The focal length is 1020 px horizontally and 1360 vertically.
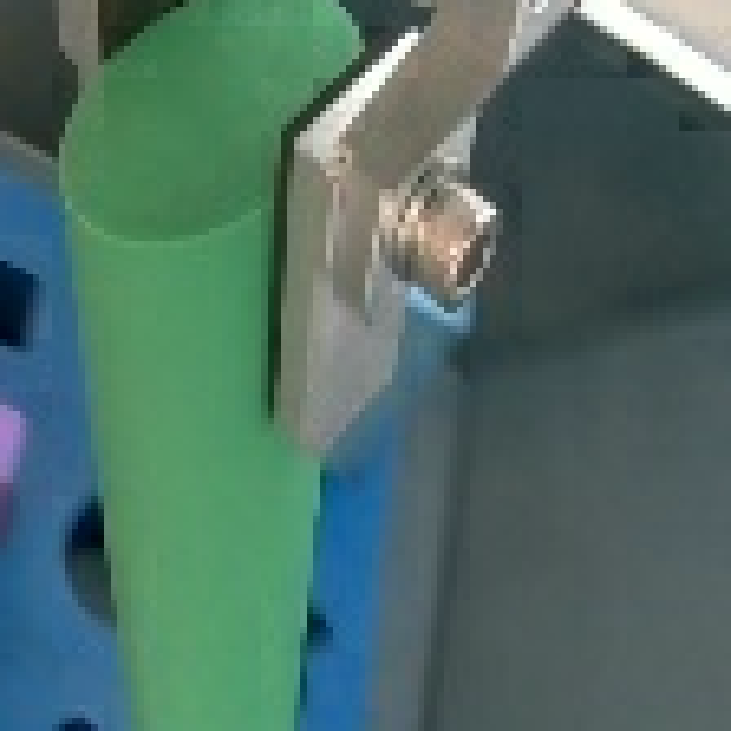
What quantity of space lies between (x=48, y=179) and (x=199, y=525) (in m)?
0.37

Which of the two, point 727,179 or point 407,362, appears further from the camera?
point 727,179

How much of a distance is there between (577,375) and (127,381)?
0.41 meters

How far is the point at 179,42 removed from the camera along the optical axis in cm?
14.2

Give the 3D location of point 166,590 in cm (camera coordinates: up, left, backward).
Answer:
(-2.7, 3.2, -16.2)

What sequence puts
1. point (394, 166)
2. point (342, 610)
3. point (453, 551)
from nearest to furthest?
point (394, 166) → point (342, 610) → point (453, 551)

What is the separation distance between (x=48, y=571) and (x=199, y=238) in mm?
280

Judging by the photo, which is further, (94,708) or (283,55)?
(94,708)

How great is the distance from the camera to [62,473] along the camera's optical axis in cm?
38.9

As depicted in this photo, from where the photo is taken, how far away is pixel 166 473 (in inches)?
5.68

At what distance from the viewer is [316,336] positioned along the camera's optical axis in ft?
0.42

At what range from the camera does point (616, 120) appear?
1.536 feet

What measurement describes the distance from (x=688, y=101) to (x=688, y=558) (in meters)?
0.14

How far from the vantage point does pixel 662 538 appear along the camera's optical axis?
46.2cm

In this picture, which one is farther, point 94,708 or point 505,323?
point 505,323

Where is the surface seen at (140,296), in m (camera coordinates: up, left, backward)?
(0.006, 0.028, -0.125)

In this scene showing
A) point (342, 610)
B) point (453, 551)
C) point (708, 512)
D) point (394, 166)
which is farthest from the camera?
point (453, 551)

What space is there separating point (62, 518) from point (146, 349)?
27.1cm

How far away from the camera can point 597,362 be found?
51.8 centimetres

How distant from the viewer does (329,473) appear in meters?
0.44

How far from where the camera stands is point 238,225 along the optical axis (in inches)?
4.82

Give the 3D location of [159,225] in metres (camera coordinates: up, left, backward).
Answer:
(0.013, 0.025, -0.122)

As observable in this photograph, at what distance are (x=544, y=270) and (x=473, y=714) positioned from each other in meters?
0.16
